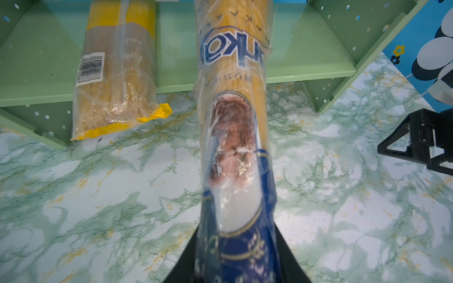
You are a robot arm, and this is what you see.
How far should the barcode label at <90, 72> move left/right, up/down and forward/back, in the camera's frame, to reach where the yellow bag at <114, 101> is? right: 3.1 centimetres; down: 2.8 centimetres; back: 1.0 centimetres
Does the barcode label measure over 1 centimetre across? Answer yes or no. yes
